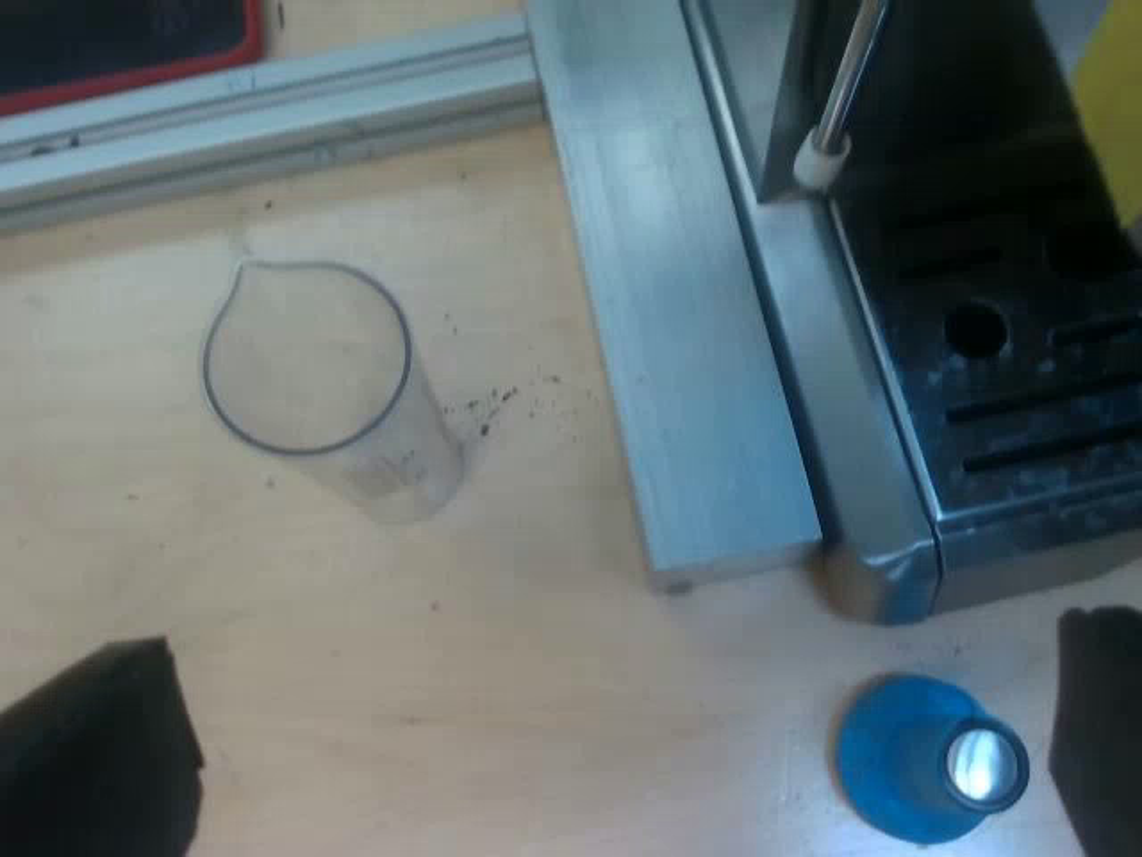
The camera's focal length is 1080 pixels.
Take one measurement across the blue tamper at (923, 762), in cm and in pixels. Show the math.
True size ≈ 4.9 cm
Edges: (871, 825), (975, 700)
Size in the image = √((975 - 871)² + (825 - 700)²) = 163 px
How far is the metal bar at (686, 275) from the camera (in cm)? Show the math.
True size ≈ 4.9 cm
Edges: (592, 299), (748, 260)
Size in the image = √((748 - 592)² + (299 - 260)²) = 161 px
Distance from the camera = focal length × true size / size in the image = 1080 × 4.9 / 161 = 32.9 cm
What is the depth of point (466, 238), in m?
0.394
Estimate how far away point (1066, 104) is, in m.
0.322
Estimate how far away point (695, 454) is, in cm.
31.7
